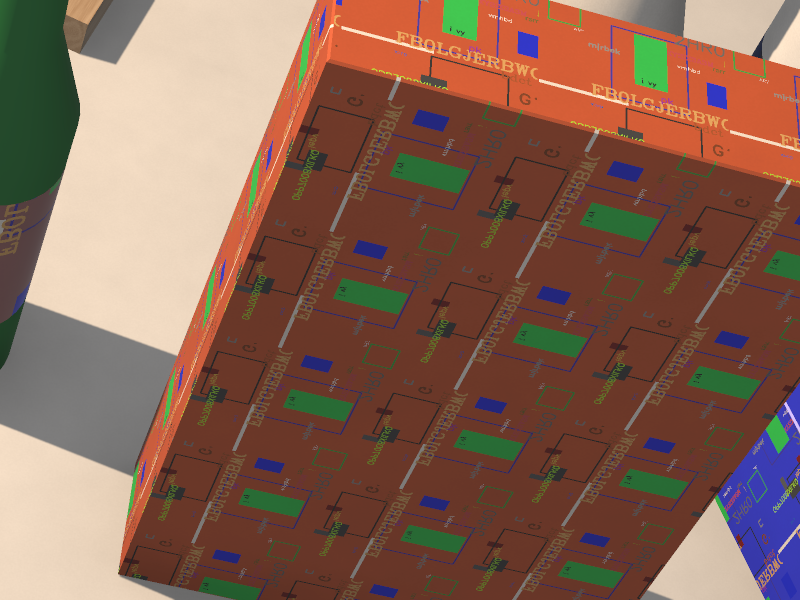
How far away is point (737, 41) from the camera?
3.883 ft

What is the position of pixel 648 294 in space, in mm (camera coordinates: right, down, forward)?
(79, -2, 739)

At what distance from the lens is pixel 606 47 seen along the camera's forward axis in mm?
709

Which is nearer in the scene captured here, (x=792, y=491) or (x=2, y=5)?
(x=2, y=5)

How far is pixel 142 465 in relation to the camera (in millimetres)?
885

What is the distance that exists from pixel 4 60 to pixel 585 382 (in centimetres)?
22.2

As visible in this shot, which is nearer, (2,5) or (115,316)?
(2,5)

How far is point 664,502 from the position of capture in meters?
0.82

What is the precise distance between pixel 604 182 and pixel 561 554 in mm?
198

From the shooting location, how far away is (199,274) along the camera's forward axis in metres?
0.98

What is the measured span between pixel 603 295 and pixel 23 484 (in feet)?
0.87

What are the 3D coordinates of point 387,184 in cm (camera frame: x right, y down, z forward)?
(-0.4, -3.5, 70.7)

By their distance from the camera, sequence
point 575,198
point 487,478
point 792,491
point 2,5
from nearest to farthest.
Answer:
point 575,198 → point 2,5 → point 487,478 → point 792,491

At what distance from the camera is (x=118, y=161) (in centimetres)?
100.7

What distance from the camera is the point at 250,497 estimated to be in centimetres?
83.6

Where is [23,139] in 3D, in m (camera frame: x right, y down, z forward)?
(-0.129, -0.055, 0.801)

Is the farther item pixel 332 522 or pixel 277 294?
pixel 332 522

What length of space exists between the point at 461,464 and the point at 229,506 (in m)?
0.09

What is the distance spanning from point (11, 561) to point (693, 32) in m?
0.48

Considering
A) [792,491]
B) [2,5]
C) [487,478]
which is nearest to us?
[2,5]

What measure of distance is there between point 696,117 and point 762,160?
0.02 metres

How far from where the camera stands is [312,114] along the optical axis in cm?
68.6

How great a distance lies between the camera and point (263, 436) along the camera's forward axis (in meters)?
0.81
